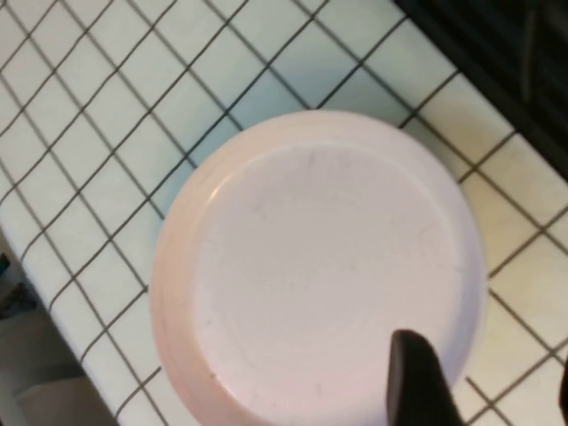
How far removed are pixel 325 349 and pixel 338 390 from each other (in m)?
0.024

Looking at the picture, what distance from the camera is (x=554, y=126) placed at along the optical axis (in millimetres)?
287

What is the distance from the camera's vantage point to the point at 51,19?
0.444m

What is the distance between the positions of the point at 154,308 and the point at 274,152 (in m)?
0.123

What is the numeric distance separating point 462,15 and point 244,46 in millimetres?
141

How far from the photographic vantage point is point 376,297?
30.4 cm

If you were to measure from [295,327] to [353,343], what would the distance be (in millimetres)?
36

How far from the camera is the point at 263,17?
0.365 m

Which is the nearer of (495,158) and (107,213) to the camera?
(495,158)

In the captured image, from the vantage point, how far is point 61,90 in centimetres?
43.0

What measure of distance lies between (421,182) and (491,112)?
0.057 meters

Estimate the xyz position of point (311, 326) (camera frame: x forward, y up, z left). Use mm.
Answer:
(317, -63, -21)

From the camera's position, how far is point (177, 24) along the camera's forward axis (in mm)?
392

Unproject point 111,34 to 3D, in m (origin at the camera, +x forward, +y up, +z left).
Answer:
(0.416, 0.143, 0.127)

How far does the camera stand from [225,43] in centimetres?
37.4

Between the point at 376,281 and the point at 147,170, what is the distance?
0.605 ft

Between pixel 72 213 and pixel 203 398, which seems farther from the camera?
pixel 72 213

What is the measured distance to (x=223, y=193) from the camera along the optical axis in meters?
0.338

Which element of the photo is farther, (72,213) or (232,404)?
(72,213)

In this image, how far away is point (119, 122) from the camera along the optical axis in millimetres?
403

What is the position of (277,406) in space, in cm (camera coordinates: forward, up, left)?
(31.9, -11.1, 0.0)
